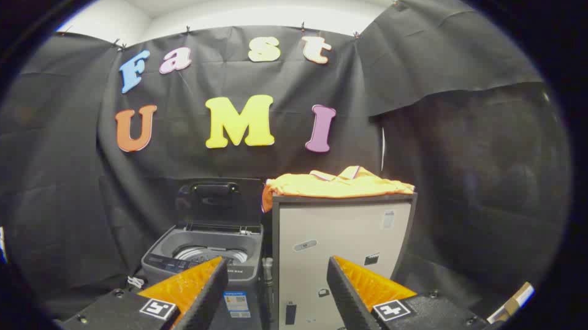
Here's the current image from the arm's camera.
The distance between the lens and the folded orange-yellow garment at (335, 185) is 51.1 cm.
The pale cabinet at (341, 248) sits 45.7 cm from the camera.
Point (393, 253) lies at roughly 47.1 cm from the camera.
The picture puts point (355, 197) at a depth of 44.0 cm.
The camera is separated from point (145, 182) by 90.1 cm.
